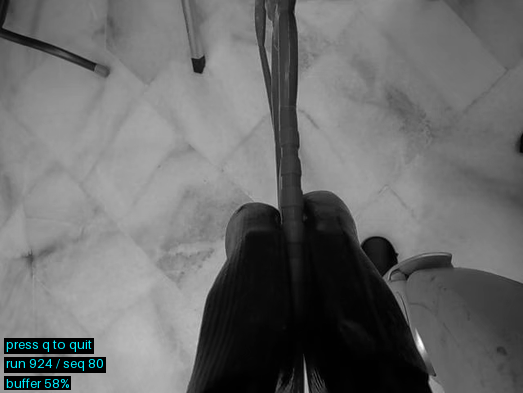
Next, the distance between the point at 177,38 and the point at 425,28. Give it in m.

~0.529 m

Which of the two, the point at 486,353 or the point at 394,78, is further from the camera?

the point at 394,78

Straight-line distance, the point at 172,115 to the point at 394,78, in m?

~0.471 m

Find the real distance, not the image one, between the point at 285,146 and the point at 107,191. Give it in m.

~0.782 m

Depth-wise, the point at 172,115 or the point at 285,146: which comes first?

the point at 285,146

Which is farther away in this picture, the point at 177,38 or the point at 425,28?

the point at 177,38

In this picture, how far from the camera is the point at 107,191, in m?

~0.773 m

